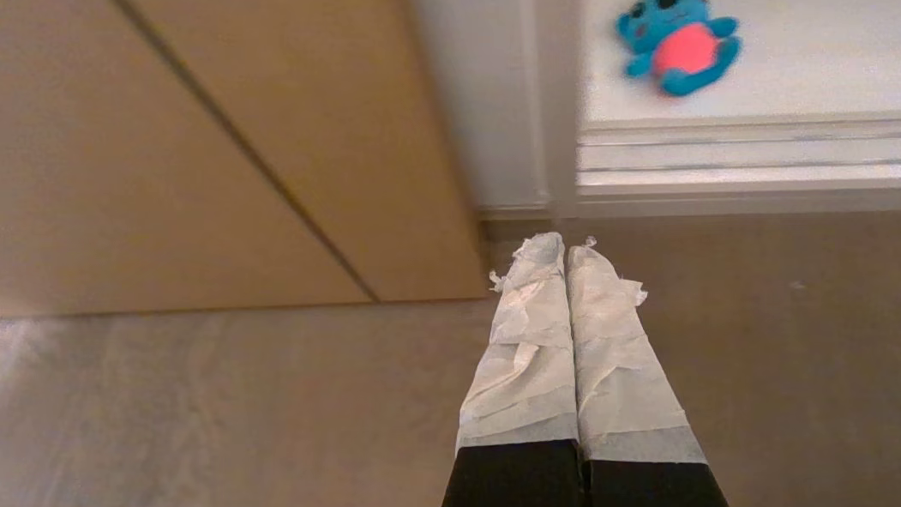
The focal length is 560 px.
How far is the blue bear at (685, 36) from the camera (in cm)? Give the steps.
Physical size ≈ 13.5 cm
Endpoints: (631, 50), (737, 24)
Apparent size = √((737 - 631)² + (50 - 24)²) = 109 px
Distance from the camera = focal length × physical size / apparent size = 560 × 13.5 / 109 = 69.4 cm
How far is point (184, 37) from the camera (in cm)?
34.0
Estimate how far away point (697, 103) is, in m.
0.746
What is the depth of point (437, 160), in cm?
45.1
